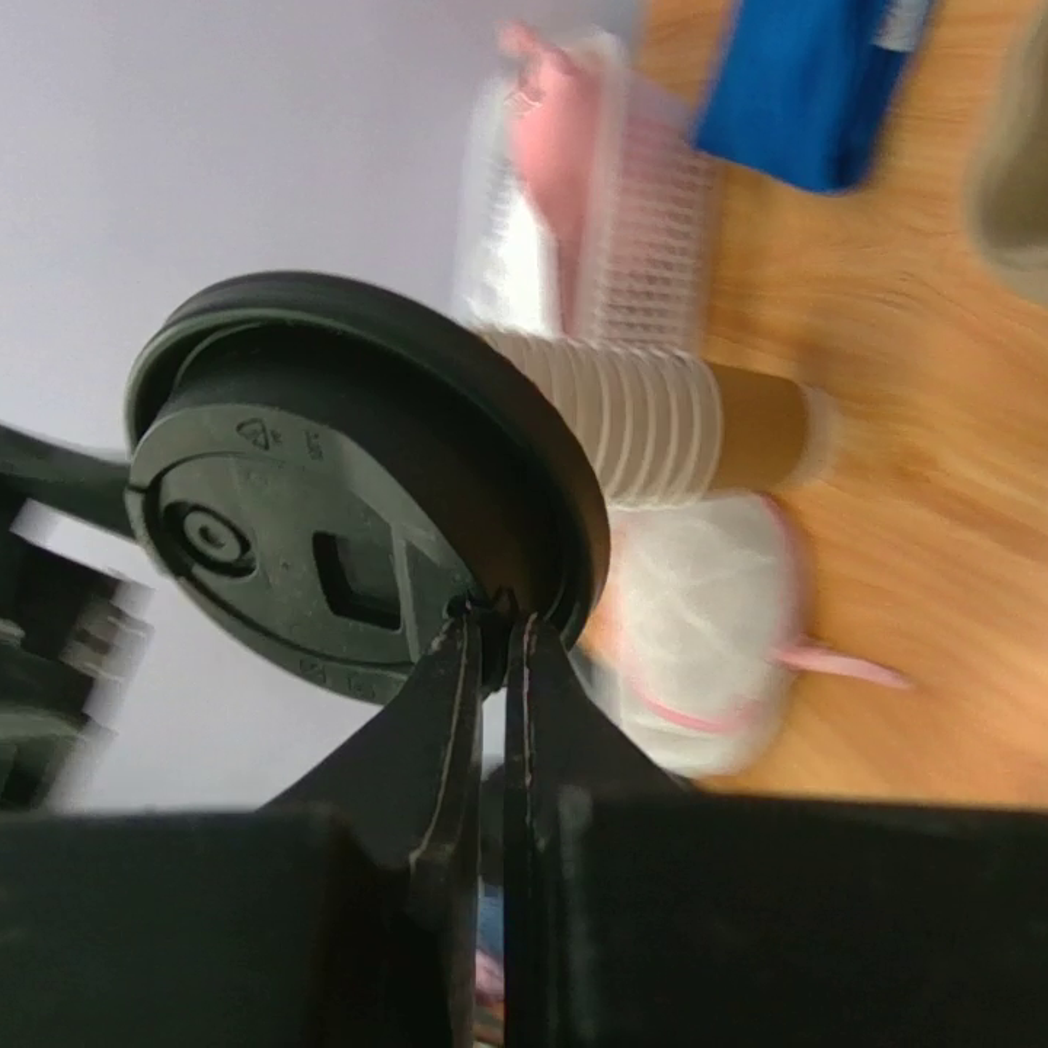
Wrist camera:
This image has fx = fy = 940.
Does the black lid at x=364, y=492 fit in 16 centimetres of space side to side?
yep
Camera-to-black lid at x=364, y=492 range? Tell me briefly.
13.7 centimetres, roughly.
